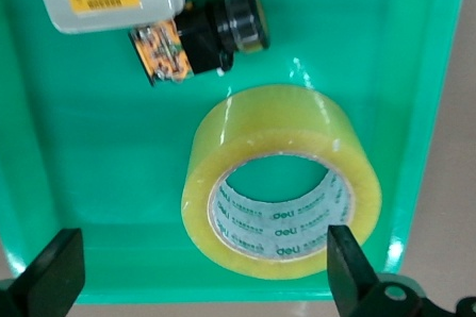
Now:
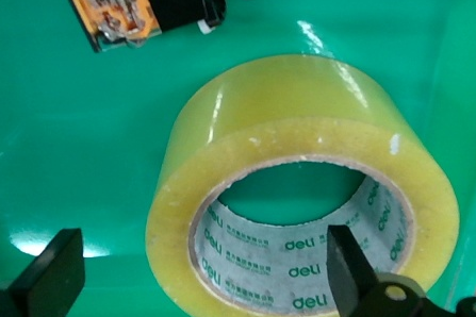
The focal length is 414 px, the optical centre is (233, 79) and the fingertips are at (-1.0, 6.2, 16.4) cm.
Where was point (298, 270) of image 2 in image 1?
[281, 231]
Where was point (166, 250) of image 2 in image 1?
[194, 211]
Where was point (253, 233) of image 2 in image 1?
[251, 207]
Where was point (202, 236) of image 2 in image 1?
[216, 205]
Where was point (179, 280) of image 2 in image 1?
[201, 232]
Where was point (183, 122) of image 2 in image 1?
[204, 129]
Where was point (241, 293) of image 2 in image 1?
[242, 243]
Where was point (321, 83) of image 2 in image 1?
[293, 105]
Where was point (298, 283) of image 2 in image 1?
[281, 239]
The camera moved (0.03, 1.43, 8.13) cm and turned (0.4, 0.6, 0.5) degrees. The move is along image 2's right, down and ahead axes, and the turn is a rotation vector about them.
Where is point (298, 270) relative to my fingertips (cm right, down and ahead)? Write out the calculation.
In image 1: (281, 231)
Lens distortion: small
Corrected for the turn = (281, 231) rotated by (-0.4, -0.6, -0.5) degrees = (278, 234)
Shift in y = 234 - 270 = -36 px
Pixels from centre = 234 - 79 = 155 px
Depth = (focal length * move down - pixels from centre * move ahead) / shift = (414 * 1.43 - 155 * 8.13) / (-36) = (592.02 - 1260.15) / (-36) = -668.13 / (-36) = 18.6 cm
Right of the camera = (x - centre x) * depth / focal length = (298 - 233) * 18.6 / 414 = 2.9 cm
Down from the camera = (y - centre y) * depth / focal length = (270 - 79) * 18.6 / 414 = 8.6 cm
From the fingertips = (right, down, depth) - fingertips = (2.9, 8.6, 18.6) - (-1.0, 6.2, 16.4) = (3.9, 2.4, 2.2) cm
Would the fingertips close on that exact spot? no
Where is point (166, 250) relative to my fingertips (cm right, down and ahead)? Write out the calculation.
In image 1: (194, 211)
Lens distortion: small
Corrected for the turn = (194, 211) rotated by (-0.4, -0.6, -0.5) degrees = (191, 215)
Shift in y = 215 - 250 = -35 px
Pixels from centre = 215 - 79 = 136 px
Depth = (focal length * move down - pixels from centre * move ahead) / shift = (414 * 1.43 - 136 * 8.13) / (-35) = (592.02 - 1105.68) / (-35) = -513.66 / (-35) = 14.7 cm
Right of the camera = (x - centre x) * depth / focal length = (166 - 233) * 14.7 / 414 = -2.4 cm
Down from the camera = (y - centre y) * depth / focal length = (250 - 79) * 14.7 / 414 = 6.1 cm
From the fingertips = (right, down, depth) - fingertips = (-2.4, 6.1, 14.7) - (-1.0, 6.2, 16.4) = (-1.4, -0.1, -1.7) cm
Would the fingertips close on that exact spot? yes
